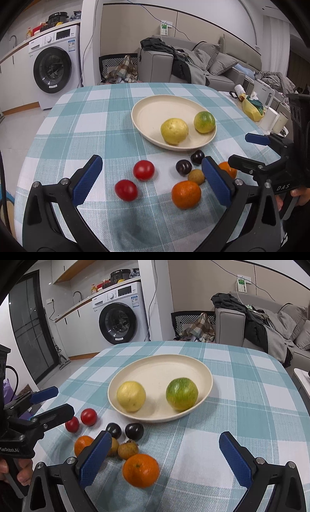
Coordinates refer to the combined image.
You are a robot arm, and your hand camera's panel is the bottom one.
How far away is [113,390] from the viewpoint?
24.6cm

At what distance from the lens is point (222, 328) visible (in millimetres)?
743

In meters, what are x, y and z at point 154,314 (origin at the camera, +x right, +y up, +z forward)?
(-0.017, 0.667, 1.077)

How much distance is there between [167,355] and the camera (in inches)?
12.26

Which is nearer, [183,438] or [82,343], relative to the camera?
[183,438]

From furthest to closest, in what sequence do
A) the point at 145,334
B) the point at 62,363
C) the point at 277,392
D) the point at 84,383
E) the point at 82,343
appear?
the point at 62,363, the point at 82,343, the point at 145,334, the point at 84,383, the point at 277,392

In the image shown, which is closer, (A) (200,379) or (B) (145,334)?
(A) (200,379)

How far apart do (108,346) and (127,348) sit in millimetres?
1237

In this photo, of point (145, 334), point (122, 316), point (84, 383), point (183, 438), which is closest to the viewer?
point (183, 438)

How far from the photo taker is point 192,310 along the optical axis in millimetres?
1369

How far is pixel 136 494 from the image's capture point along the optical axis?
0.112m

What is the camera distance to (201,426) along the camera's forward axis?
0.172 meters

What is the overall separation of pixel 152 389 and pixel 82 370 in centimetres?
31.4

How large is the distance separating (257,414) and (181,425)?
5.15 inches

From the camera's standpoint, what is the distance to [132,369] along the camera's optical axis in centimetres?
30.4

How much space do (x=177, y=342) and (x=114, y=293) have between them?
1057 millimetres

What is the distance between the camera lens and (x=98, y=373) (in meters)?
0.369

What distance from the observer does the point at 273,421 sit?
0.142 m

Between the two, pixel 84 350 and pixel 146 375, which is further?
pixel 84 350

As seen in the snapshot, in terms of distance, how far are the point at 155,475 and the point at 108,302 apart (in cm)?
142.9

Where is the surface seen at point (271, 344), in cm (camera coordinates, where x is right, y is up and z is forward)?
(77.9, 31.4, 59.4)

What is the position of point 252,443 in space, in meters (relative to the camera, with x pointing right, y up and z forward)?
(0.134, -0.077, 0.130)

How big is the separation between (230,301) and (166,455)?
1036 millimetres
